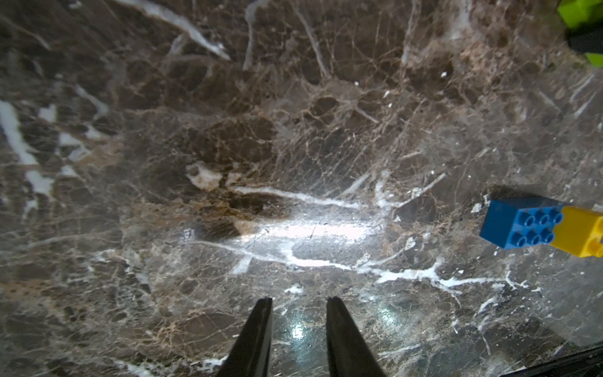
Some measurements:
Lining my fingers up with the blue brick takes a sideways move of 0.166 m right.
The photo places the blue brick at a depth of 0.157 m.
